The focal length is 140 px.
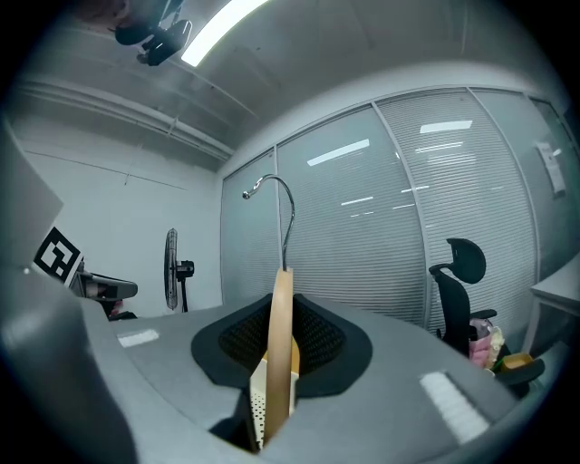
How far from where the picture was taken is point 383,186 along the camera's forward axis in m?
0.771

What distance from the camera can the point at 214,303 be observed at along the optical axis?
161.7 cm

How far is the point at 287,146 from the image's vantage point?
1.276 metres

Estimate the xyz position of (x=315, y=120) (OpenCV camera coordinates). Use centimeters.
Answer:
(25.4, -102.1, 108.2)

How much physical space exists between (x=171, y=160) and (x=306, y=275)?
2.368 metres

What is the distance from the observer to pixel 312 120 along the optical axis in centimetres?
112.1

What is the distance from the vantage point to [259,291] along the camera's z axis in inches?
50.13

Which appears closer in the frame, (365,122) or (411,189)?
(411,189)

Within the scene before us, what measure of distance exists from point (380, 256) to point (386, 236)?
0.124m

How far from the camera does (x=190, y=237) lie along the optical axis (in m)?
1.605

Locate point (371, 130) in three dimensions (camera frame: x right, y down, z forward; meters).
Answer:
(0.632, -0.757, 0.826)

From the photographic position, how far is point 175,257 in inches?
39.64

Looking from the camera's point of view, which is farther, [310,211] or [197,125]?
[197,125]

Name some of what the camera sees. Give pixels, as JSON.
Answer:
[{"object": "metal hook", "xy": [292, 210]}]

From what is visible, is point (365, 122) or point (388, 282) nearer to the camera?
point (388, 282)

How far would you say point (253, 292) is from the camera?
1323 millimetres

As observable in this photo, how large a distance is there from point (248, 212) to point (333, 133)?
1.147 meters

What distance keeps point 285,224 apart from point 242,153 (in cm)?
128.5
